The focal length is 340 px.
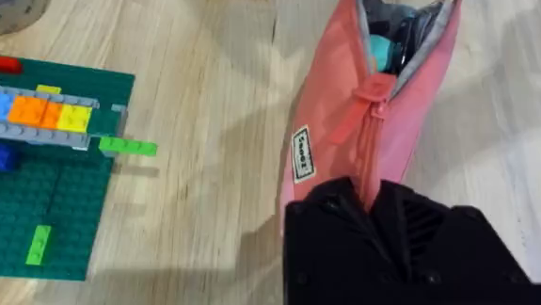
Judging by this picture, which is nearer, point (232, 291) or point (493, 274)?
point (493, 274)

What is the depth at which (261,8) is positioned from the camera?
0.337 metres

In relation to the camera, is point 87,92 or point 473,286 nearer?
point 473,286

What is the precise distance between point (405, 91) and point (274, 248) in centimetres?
14.0

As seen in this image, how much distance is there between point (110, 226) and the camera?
0.238 m

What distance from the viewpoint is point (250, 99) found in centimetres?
29.6

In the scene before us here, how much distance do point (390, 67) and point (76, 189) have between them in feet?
0.862

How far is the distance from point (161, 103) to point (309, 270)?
204 millimetres

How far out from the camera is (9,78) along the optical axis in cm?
26.4

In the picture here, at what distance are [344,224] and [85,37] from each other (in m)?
0.269

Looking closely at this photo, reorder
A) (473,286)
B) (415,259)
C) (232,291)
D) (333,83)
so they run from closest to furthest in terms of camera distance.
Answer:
(473,286)
(415,259)
(333,83)
(232,291)

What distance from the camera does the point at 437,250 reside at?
13.5cm

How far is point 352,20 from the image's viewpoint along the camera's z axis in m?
0.205

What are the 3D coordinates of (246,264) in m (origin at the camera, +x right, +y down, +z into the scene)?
(-0.017, 0.080, 0.243)

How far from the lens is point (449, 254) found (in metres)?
0.133

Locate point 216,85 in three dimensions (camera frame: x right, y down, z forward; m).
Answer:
(-0.046, -0.057, 0.296)

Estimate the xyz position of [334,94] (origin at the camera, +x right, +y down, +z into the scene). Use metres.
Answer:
(0.038, -0.034, 0.204)

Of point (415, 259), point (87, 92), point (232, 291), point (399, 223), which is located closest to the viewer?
point (415, 259)

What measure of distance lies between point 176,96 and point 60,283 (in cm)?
15.6

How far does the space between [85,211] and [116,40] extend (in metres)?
0.149

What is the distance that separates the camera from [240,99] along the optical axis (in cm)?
29.4

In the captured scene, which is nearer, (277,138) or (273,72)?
(277,138)

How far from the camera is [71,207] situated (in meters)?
0.235
